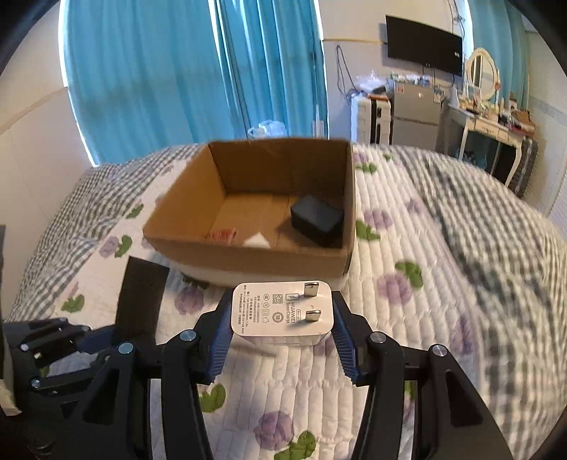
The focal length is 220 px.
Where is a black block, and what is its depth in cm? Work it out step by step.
Pixel: (317, 219)
Opposite edges: (308, 238), (325, 202)
Apparent size = √((325 − 308)² + (238 − 202)²) = 40 px
True size ≈ 5.4 cm
Depth = focal length × true size ÷ apparent size = 220 × 5.4 ÷ 40 = 29.7 cm
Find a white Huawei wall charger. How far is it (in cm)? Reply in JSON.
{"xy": [280, 311], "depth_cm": 9.8}
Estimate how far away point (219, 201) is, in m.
0.36
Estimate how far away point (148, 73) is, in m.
0.83
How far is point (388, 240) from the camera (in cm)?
27.7
